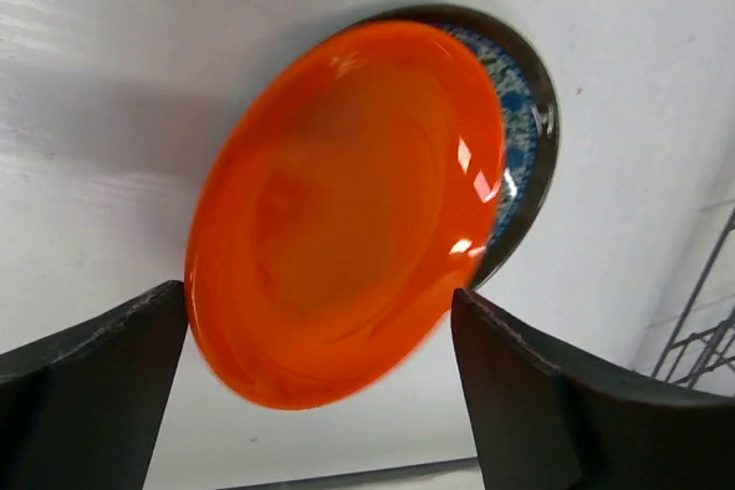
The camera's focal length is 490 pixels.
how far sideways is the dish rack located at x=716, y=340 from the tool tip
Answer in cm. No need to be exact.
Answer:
34 centimeters to the right
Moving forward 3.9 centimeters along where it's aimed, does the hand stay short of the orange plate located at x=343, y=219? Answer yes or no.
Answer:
yes
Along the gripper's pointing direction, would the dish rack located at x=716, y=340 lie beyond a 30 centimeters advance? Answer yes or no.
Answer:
no
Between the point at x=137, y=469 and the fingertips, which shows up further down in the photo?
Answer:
the point at x=137, y=469
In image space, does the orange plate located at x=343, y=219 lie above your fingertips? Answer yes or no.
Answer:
yes
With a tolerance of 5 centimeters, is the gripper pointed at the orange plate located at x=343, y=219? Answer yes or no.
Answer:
yes
